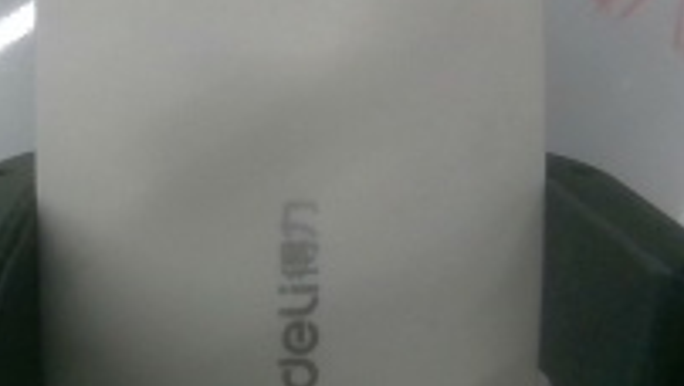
- Please report how much more distance separates the camera from the spot at (563, 140) than from the spot at (333, 228). Answer in centimeters.
- 4.0cm
- The spot at (333, 228) and the spot at (601, 282): distance in centimeters?
- 2.9cm
- nearer the camera? the spot at (110, 319) or the spot at (15, 123)
- The spot at (110, 319)
